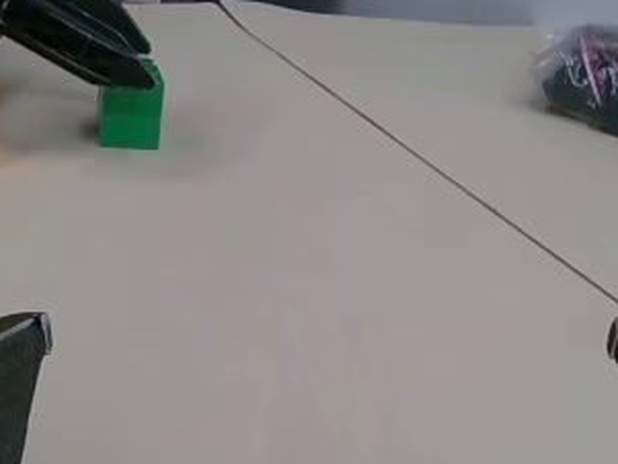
Question: From the camera, how far is the spot at x=105, y=171, in m? Answer in JSON.
Answer: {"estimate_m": 0.389}

Question: The spot at x=571, y=85 and the spot at x=366, y=130: which of them is farther from the lens? Answer in JSON.
Answer: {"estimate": "spot at x=571, y=85"}

Question: Depth check: which is nearer the camera, the spot at x=304, y=25 or the spot at x=573, y=228? Answer in JSON.
Answer: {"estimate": "spot at x=573, y=228"}

Question: Tell me how far into the scene the spot at x=417, y=263 sits, measured from the camera. Report lengths in m. Answer in JSON.
Answer: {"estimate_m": 0.363}

Question: Can you estimate how far the spot at x=592, y=144 is from the spot at x=366, y=130, in m? Answer in JSON.
Answer: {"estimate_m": 0.176}

Question: How far does the spot at x=592, y=144 lie from the point of view of this shot, in m? Answer in JSON.
Answer: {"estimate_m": 0.583}

Question: Estimate, in the real 3D scene, the distance from the spot at x=571, y=85 to the spot at x=573, y=228. Report lengths in m. Answer in JSON.
Answer: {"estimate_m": 0.233}

